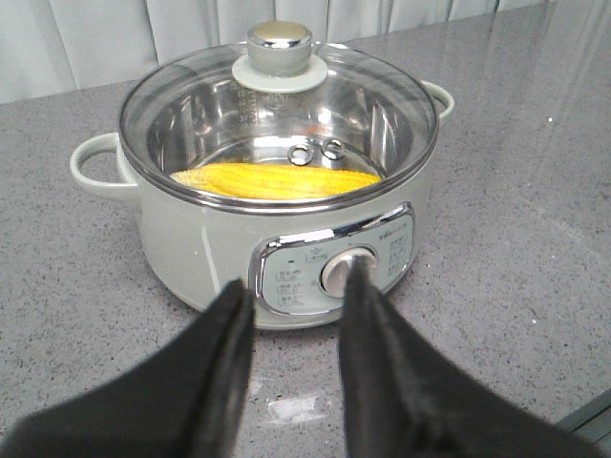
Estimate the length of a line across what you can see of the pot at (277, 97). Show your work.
True size ≈ 23.9 cm
Edges: (121, 111), (418, 240)
Size in pixels = √((418 − 121)² + (240 − 111)²) = 324 px
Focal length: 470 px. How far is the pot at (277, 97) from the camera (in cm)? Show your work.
Depth = focal length × true size ÷ size in pixels = 470 × 23.9 ÷ 324 = 34.7 cm
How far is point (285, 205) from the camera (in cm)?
27.3
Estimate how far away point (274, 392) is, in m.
0.330
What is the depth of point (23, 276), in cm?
40.7
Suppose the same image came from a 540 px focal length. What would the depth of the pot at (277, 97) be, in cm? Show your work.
Depth = focal length × true size ÷ size in pixels = 540 × 23.9 ÷ 324 = 39.8 cm
